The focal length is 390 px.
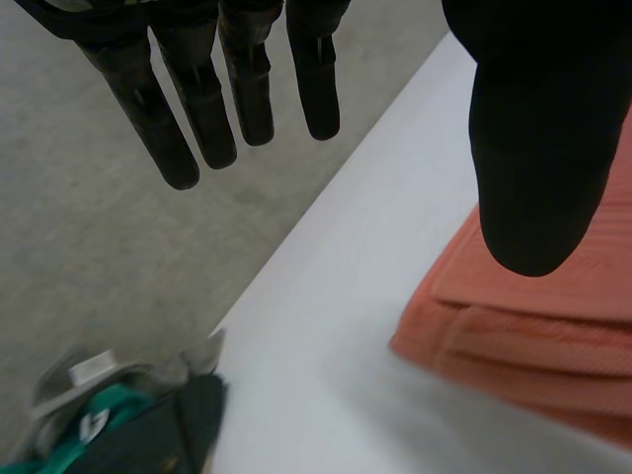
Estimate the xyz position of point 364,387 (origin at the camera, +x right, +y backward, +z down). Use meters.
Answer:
(0.036, -0.293, 0.112)

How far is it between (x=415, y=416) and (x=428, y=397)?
0.014m

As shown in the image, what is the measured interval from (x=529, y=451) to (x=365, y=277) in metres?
0.232

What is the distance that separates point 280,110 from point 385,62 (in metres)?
0.266

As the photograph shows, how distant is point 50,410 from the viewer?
42.4 centimetres

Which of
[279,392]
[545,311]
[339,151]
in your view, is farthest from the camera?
[339,151]

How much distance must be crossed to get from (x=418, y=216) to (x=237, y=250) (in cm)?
38.5

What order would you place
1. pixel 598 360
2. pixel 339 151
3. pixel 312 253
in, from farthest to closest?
pixel 339 151
pixel 312 253
pixel 598 360

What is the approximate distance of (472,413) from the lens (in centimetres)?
21.8

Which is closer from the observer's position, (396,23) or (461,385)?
(461,385)

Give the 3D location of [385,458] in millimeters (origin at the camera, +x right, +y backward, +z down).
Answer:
(43, -239, 136)

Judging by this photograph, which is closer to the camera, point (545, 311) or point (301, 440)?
point (545, 311)

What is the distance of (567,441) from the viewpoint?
0.582 feet

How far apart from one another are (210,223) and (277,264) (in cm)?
13.8

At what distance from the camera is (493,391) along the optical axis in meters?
0.218

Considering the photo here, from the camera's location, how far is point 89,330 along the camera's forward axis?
602 millimetres

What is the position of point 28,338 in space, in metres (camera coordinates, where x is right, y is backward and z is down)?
(-0.428, -0.570, 0.145)

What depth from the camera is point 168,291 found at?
2.131ft

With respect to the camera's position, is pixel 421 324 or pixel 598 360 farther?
pixel 421 324

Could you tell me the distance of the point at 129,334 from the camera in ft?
2.056

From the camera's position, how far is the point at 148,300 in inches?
25.06

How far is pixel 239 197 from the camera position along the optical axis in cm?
69.5

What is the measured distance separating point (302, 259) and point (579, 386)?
421 millimetres
